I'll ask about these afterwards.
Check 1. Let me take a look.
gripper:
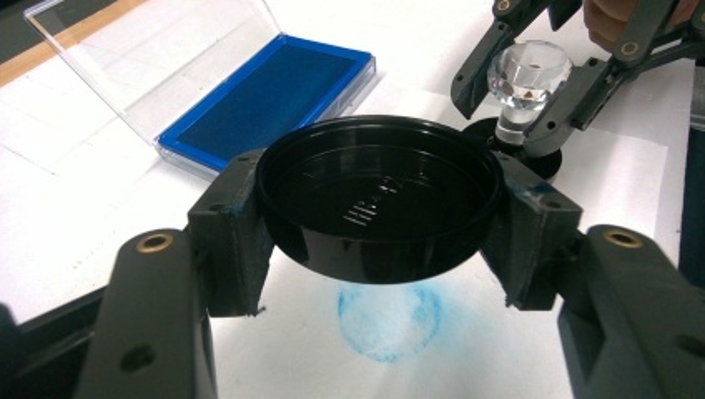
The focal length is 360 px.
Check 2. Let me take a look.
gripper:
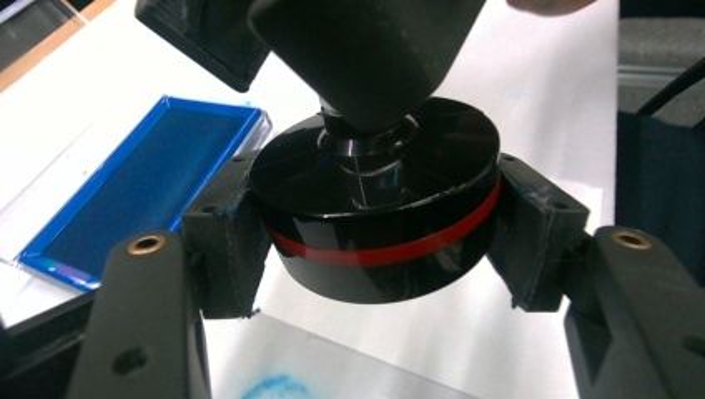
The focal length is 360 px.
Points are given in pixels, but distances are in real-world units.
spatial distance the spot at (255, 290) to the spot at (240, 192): 2.3 cm.
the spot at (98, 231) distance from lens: 19.4 cm.
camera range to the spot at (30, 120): 30.3 cm.
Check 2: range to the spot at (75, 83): 32.3 cm.
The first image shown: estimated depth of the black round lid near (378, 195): 8.3 cm.
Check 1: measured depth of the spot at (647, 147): 20.0 cm.
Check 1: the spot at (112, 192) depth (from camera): 22.4 cm.
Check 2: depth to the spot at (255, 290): 8.4 cm.
